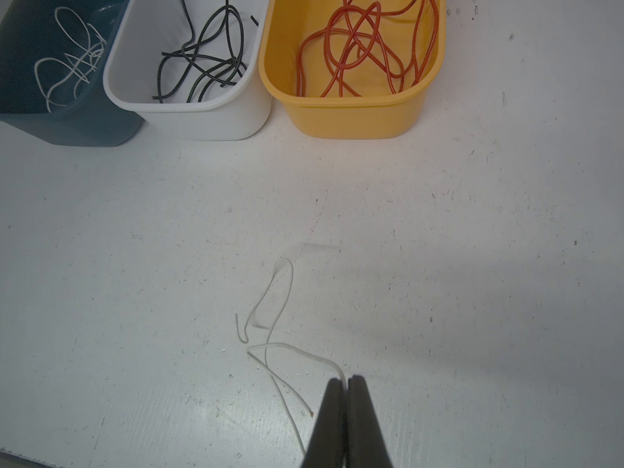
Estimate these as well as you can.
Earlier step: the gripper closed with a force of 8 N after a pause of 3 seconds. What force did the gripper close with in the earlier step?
The gripper closed with a force of 8 N.
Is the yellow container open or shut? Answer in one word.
Open
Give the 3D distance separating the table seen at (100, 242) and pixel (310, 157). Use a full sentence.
The straight-line distance between the table seen at (100, 242) and pixel (310, 157) is 27.0cm.
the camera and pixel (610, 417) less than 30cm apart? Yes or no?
Yes
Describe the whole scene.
A scuffed, pale work surface is seen from above, with three plastic containers along its top edge: a dark teal one, a white one and a yellow one. They hold white, black and red cables respectively. More thin white cable lies loose on the surface, near the dark gripper fingers at the bottom.
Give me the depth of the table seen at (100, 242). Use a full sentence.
The table seen at (100, 242) appears at a camera distance of 33.6cm.
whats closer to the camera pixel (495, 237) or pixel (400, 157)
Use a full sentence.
Of pixel (400, 157) and pixel (495, 237), the one nearer the lens is pixel (495, 237).
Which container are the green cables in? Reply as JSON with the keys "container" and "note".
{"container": null, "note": "No green cables are visible; the cables in the containers are white, black and red."}
